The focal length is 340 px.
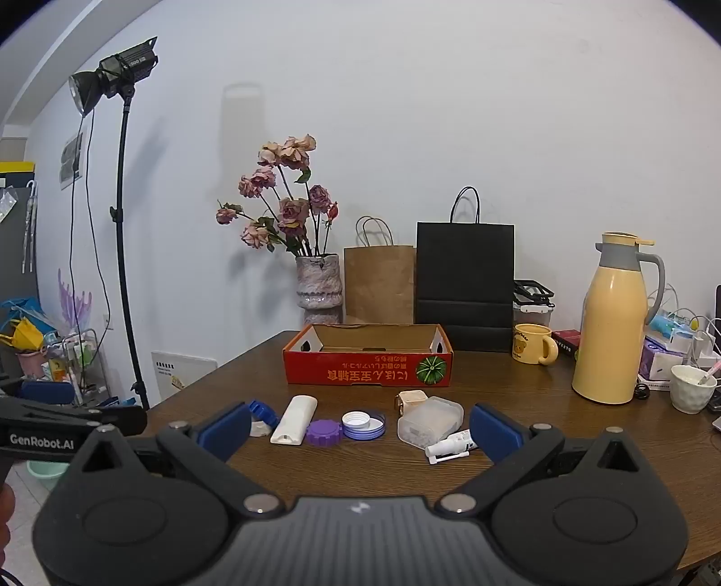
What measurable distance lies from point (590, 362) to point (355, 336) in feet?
1.840

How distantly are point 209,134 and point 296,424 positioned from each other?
3.690 feet

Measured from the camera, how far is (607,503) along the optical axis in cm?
4.6

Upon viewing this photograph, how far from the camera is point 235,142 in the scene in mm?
998

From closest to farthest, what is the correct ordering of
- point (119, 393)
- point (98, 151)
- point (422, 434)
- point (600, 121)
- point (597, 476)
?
point (597, 476) → point (422, 434) → point (600, 121) → point (98, 151) → point (119, 393)

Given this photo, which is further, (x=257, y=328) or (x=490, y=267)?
(x=257, y=328)

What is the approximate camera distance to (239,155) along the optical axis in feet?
3.305

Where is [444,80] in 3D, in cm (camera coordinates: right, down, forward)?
(24.5, -72.4, 77.5)

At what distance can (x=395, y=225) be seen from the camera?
0.933 m

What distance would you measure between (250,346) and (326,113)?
2.775 feet

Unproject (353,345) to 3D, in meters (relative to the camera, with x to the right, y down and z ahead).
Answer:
(-0.022, 0.051, 0.863)

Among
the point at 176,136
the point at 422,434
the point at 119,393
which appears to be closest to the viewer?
the point at 422,434

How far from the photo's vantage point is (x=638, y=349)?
459 mm

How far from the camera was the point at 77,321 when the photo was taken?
4.981 feet

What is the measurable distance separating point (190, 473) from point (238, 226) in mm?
1146

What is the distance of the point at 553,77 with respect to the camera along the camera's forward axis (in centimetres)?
67.1

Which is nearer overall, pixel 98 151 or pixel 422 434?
pixel 422 434

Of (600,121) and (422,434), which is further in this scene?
(600,121)

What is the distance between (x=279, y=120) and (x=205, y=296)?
0.703 m

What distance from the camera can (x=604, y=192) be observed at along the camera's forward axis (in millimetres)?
728

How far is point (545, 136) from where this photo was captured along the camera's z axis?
0.740m

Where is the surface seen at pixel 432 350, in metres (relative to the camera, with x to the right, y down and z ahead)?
(0.174, 0.061, 0.811)

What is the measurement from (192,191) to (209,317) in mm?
498
